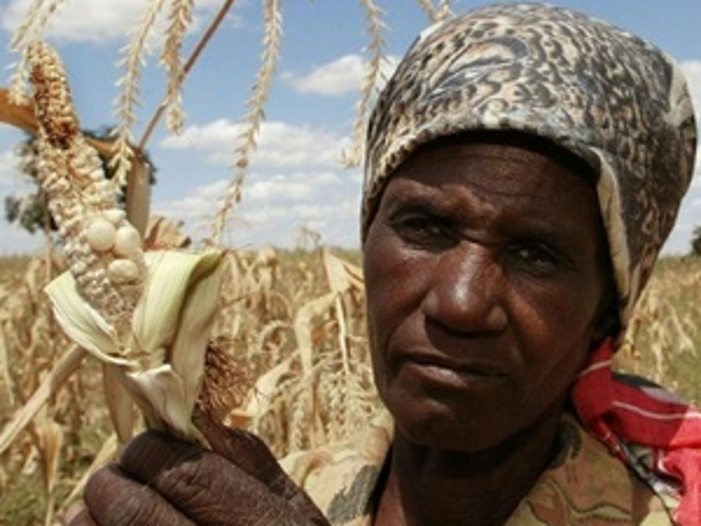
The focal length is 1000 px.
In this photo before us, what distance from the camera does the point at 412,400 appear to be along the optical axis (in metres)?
1.27

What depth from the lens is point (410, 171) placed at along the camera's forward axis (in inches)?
52.6

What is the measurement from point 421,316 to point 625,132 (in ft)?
1.21

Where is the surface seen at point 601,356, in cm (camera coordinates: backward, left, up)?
(-150, -38, -14)

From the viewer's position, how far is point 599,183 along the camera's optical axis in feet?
4.12

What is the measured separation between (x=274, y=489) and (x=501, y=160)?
1.71ft

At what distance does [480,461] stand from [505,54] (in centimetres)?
57

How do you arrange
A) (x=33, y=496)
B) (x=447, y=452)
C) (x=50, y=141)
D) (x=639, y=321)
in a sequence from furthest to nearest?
1. (x=639, y=321)
2. (x=33, y=496)
3. (x=447, y=452)
4. (x=50, y=141)

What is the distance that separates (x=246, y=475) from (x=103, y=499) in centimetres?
13

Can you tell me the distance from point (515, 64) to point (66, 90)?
1.99 ft

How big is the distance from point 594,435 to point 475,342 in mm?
362

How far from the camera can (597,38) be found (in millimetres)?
1372

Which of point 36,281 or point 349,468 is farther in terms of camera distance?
point 36,281

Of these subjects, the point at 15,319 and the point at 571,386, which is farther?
the point at 15,319

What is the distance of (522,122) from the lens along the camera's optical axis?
3.97 feet

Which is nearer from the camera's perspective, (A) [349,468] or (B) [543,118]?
(B) [543,118]

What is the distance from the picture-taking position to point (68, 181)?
0.90m

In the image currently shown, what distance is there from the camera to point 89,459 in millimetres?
7306

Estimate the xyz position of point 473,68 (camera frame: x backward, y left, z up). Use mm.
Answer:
(-1321, -163, 257)

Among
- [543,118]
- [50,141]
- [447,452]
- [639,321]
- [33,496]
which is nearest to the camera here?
[50,141]

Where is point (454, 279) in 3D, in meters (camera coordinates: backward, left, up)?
(-1.23, -0.13, -0.02)

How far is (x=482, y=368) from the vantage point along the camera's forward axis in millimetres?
1235

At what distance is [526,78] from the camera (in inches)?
50.1
